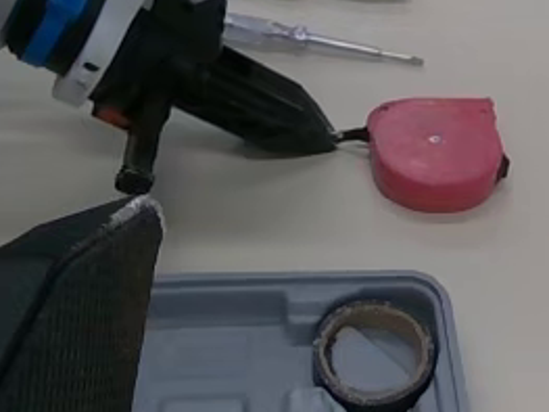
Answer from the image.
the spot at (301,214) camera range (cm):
36.9
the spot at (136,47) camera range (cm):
30.9
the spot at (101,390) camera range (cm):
8.4
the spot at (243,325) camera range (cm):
30.4
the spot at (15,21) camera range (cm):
30.8
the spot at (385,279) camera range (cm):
29.8
